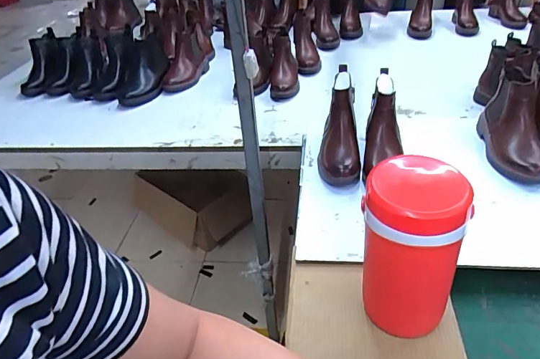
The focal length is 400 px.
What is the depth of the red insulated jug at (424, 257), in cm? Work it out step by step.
Edge pixels: (430, 157), (387, 333)
True size: about 23.8 cm
Apparent size = sqrt((430 - 387)^2 + (333 - 157)^2) = 181 px
Distance from the camera = focal length * true size / apparent size = 400 * 23.8 / 181 = 52.6 cm
